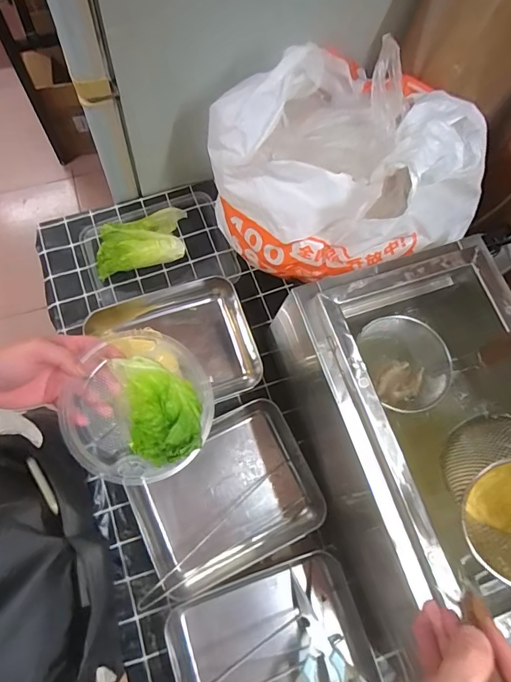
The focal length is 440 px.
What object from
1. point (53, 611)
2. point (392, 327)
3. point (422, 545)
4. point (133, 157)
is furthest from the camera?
point (133, 157)

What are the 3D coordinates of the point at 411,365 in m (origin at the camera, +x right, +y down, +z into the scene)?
(0.204, 0.028, 0.615)

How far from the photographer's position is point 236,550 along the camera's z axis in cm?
65.7

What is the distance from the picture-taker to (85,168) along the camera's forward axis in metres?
1.532

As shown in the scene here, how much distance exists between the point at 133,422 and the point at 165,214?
1.417 feet

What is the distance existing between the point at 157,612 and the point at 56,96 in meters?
1.400

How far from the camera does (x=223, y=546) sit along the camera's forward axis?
667 mm

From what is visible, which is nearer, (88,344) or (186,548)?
(88,344)

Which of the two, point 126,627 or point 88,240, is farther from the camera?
point 88,240

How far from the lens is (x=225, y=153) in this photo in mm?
549

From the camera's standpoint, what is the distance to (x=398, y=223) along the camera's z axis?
0.486 m

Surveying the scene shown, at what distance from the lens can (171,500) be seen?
26.41 inches

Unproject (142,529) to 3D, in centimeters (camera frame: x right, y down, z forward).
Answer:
(-17.4, 27.7, 66.5)

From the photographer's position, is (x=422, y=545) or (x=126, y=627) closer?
(x=422, y=545)

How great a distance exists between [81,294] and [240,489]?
418 millimetres

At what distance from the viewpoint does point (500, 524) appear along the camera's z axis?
1.618 feet

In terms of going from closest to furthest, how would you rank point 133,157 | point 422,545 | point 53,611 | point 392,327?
point 53,611 → point 422,545 → point 392,327 → point 133,157

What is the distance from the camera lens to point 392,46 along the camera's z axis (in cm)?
44.8

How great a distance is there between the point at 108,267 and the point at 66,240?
0.112 m

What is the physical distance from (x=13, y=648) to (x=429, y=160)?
55.0cm

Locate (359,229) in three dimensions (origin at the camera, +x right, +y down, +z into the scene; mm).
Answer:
(114, -129, 499)

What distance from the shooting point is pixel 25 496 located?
0.419m

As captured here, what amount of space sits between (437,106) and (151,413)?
0.465 metres
